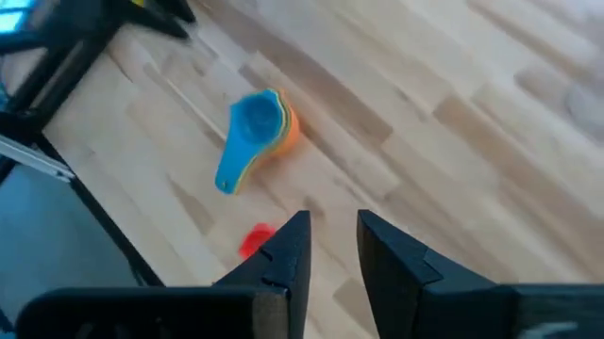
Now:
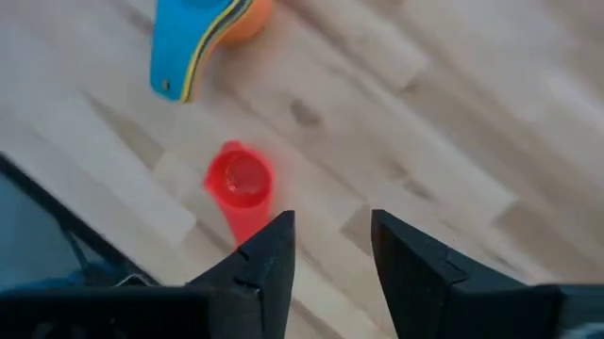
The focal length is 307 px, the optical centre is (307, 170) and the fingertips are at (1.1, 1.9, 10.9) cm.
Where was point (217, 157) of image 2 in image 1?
[250, 233]
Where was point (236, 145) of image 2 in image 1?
[264, 226]
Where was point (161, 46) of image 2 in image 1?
[227, 160]
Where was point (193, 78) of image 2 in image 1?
[243, 180]
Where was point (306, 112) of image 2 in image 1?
[314, 206]
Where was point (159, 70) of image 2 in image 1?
[222, 175]
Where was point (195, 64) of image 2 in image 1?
[246, 172]
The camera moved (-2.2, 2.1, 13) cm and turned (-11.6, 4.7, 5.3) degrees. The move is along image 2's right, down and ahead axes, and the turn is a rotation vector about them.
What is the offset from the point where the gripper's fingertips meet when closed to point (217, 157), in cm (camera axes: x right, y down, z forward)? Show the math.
Same point in image 1: (250, 233)
Lens distortion: small
Corrected for the turn = (250, 233) rotated by (11.6, -4.7, -5.3) degrees = (228, 177)
Parallax in y = 177 - 157 = 20 px
Pixels from centre = 177 - 170 = 7 px
Depth = (focal length * move down - pixels from centre * move ahead) / parallax = (307 * 2.1 - 7 * 13) / 20 = (644.7 - 91) / 20 = 553.7 / 20 = 27.7 cm
Right of the camera = (x - centre x) * depth / focal length = (217 - 307) * 27.7 / 307 = -8.1 cm
Down from the camera = (y - centre y) * depth / focal length = (157 - 170) * 27.7 / 307 = -1.2 cm
From the fingertips = (right, down, depth) - fingertips = (-8.1, -1.2, 27.7) - (1.1, 1.9, 10.9) = (-9.2, -3.1, 16.8) cm
Between the fingers? no
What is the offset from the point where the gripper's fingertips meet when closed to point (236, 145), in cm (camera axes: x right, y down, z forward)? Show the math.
Same point in image 1: (264, 226)
Lens distortion: small
Corrected for the turn = (264, 226) rotated by (11.6, -4.7, -5.3) degrees = (241, 169)
Parallax in y = 169 - 145 = 24 px
Pixels from centre = 169 - 170 = -1 px
Depth = (focal length * move down - pixels from centre * move ahead) / parallax = (307 * 2.1 - (-1) * 13) / 24 = (644.7 - (-13)) / 24 = 657.7 / 24 = 27.4 cm
Right of the camera = (x - centre x) * depth / focal length = (236 - 307) * 27.4 / 307 = -6.3 cm
Down from the camera = (y - centre y) * depth / focal length = (145 - 170) * 27.4 / 307 = -2.2 cm
From the fingertips = (right, down, depth) - fingertips = (-6.3, -2.2, 27.4) - (1.1, 1.9, 10.9) = (-7.4, -4.1, 16.5) cm
Between the fingers? no
